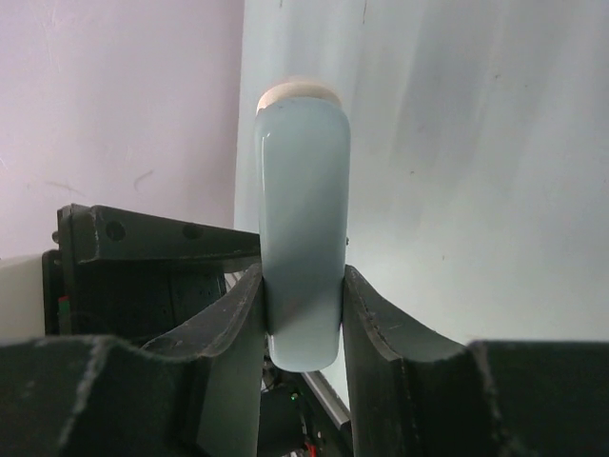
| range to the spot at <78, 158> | 47 centimetres |
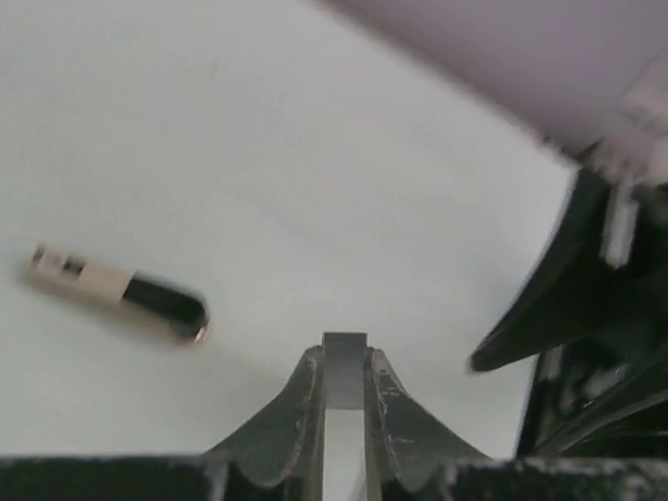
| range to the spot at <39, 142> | 49 centimetres |
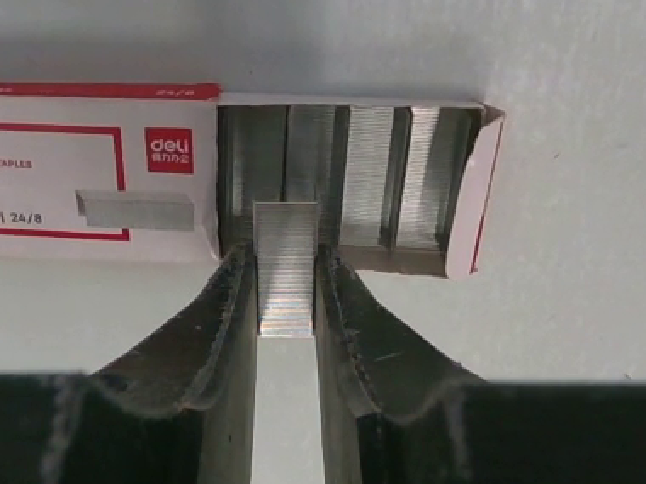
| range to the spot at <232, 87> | 14 centimetres |
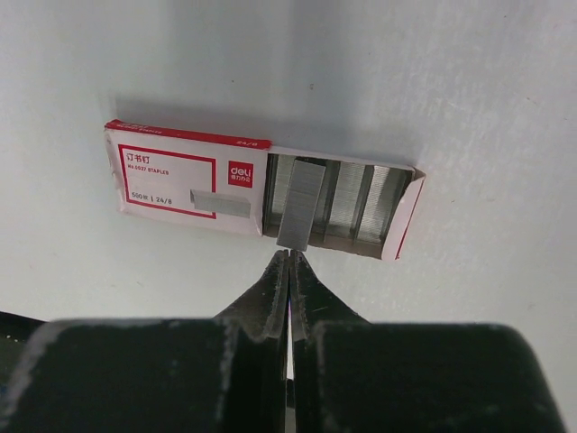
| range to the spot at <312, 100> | 13 centimetres |
